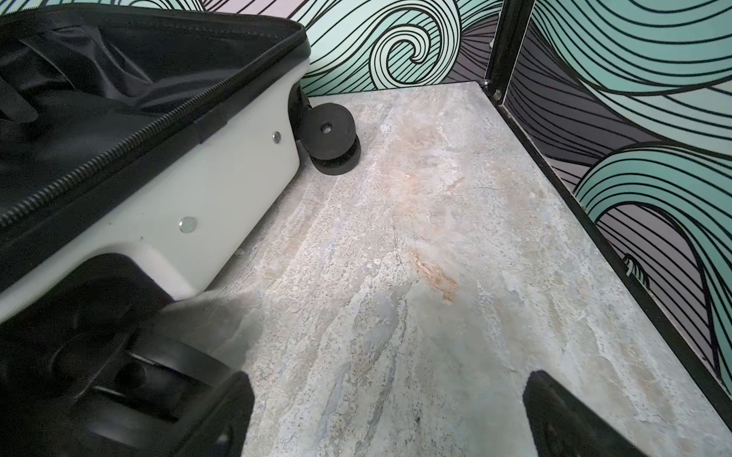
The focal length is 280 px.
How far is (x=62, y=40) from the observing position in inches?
14.07

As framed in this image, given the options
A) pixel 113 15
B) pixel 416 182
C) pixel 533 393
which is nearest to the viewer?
pixel 533 393

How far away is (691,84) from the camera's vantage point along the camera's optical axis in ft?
0.696

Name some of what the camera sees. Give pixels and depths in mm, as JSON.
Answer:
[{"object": "zippers", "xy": [112, 154], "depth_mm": 139}, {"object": "black wheel", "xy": [329, 138], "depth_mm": 278}]

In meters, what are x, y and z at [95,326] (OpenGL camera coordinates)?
(-0.155, -0.053, -0.169)

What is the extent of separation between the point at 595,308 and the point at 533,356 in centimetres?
7.0

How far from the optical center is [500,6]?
391mm

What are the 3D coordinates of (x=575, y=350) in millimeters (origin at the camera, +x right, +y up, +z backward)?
(150, -82, -188)

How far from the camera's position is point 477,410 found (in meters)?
0.170

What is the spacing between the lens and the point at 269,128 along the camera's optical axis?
23.3 cm

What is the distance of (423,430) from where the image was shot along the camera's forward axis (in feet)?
0.542

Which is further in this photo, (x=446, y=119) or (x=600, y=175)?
(x=446, y=119)

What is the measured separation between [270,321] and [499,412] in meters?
0.167

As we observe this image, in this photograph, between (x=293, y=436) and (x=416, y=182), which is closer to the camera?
(x=293, y=436)

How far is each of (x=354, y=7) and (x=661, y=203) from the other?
414 mm

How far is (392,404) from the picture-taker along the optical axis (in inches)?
6.87

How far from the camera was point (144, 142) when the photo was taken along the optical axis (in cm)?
14.9

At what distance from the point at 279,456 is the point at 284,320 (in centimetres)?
7.7
